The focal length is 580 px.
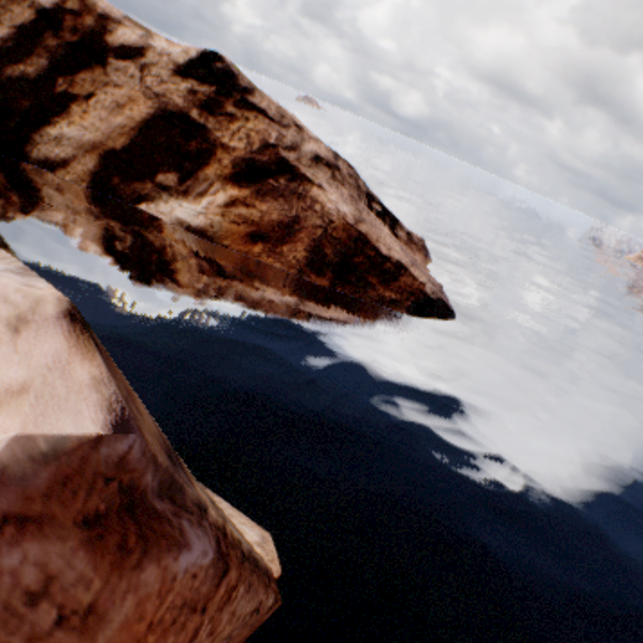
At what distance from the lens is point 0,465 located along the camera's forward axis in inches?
158

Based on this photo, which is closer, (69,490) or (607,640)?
(69,490)

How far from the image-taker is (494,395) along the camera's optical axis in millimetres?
29484

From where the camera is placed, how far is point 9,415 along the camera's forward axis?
4214 millimetres

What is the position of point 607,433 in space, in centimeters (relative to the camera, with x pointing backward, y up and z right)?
(-3006, -615, 1592)

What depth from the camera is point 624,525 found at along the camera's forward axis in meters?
21.2

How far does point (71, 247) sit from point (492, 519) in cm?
2219

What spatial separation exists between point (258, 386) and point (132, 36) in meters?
27.2

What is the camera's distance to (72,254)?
2779 centimetres

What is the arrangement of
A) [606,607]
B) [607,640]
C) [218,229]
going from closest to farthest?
1. [607,640]
2. [606,607]
3. [218,229]

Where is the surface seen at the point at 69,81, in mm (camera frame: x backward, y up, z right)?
(-39033, 13972, -14878)

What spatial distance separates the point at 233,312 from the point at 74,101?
65.3ft

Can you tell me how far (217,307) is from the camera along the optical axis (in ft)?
91.3

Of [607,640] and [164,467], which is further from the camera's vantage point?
[607,640]

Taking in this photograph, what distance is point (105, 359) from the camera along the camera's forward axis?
534 centimetres

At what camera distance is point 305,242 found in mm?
37051

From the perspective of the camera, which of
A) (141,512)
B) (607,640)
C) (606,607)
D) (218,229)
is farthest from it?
(218,229)

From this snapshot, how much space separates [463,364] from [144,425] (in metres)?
28.6

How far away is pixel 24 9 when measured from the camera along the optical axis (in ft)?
128

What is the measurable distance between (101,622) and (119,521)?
77cm

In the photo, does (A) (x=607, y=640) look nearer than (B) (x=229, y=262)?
Yes

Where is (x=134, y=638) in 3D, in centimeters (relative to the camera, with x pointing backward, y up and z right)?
(-461, -263, -155)

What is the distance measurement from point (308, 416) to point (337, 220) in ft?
61.5
